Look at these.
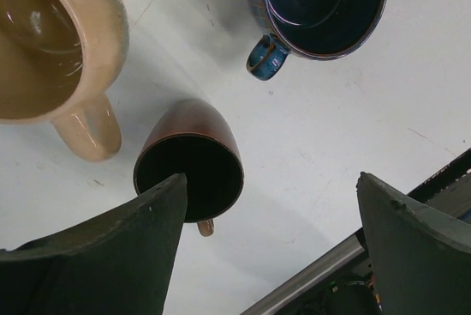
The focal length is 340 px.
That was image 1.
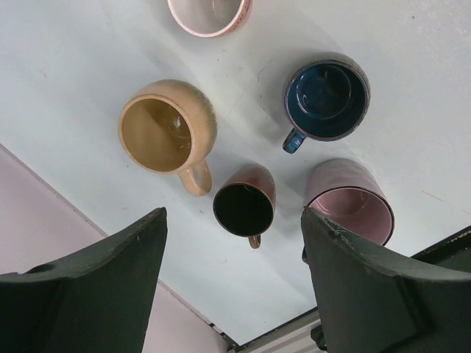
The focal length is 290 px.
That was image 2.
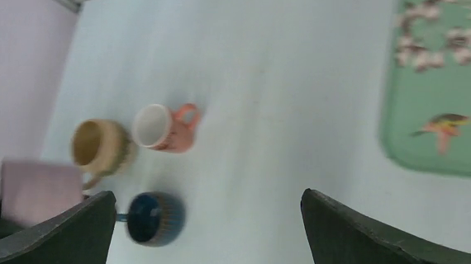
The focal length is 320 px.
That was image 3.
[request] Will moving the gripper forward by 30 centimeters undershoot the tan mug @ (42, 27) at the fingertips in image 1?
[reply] no
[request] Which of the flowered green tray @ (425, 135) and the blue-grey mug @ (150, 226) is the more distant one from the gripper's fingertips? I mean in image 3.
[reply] blue-grey mug
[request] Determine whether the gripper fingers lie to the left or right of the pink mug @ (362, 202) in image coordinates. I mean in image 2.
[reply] left
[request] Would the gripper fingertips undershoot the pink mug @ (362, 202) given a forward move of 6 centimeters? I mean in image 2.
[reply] yes
